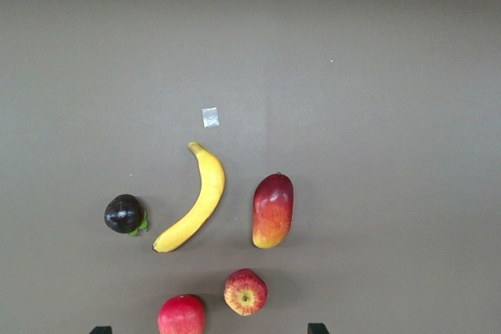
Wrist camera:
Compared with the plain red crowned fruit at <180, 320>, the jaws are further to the right in the image.
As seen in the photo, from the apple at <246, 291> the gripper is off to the left.
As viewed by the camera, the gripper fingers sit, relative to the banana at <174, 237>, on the right.
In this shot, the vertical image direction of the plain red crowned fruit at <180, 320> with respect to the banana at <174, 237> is down.
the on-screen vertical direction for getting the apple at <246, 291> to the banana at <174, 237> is up
